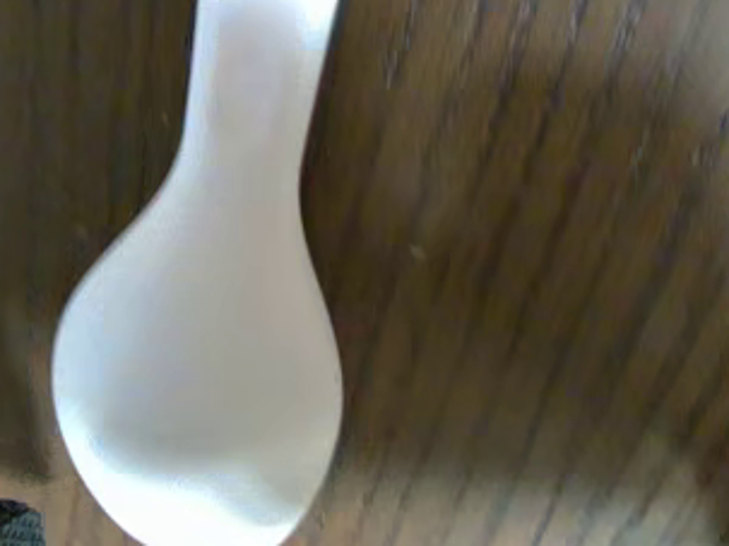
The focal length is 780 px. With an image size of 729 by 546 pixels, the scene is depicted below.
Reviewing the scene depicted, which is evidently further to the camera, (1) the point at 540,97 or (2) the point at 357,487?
(2) the point at 357,487

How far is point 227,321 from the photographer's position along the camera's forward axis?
8.6 centimetres

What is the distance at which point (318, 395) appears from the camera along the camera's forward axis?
3.43 inches

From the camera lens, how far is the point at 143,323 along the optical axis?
0.088m

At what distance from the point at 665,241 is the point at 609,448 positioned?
0.087 feet

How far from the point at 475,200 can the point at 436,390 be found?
0.024 m

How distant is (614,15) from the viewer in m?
0.071

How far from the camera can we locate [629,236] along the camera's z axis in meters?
0.079

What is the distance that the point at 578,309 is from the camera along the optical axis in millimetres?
84

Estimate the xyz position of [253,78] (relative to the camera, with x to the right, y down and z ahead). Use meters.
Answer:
(-0.011, -0.019, 0.077)

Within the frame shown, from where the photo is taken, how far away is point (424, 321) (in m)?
0.088

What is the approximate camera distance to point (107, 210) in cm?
9.0

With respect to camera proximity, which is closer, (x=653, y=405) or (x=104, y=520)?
(x=653, y=405)

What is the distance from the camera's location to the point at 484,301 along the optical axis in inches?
3.36

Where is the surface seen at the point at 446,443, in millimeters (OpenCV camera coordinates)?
(10, 21, 94)

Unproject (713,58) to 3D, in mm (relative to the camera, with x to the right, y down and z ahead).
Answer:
(32, -20, 71)

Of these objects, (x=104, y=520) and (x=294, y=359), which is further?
(x=104, y=520)

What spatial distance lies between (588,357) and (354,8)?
0.146 ft

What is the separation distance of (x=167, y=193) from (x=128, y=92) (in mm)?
11

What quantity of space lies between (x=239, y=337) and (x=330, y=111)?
26 millimetres

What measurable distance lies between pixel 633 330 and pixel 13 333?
0.075m
